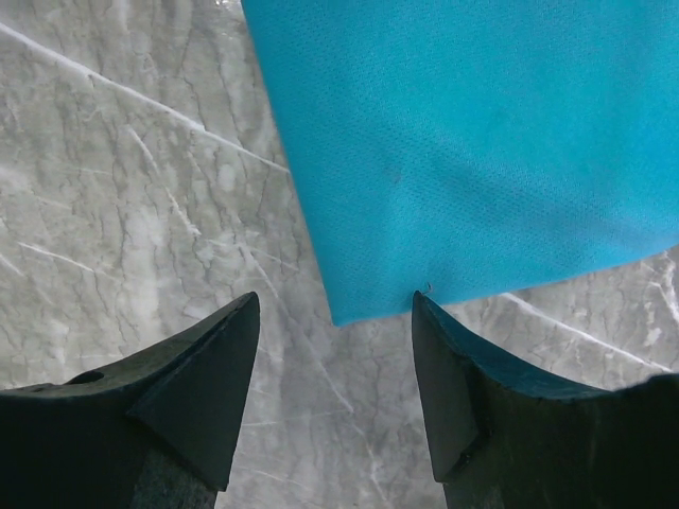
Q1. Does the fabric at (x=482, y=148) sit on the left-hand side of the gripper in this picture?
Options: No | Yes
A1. No

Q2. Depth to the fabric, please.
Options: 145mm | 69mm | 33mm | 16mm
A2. 145mm

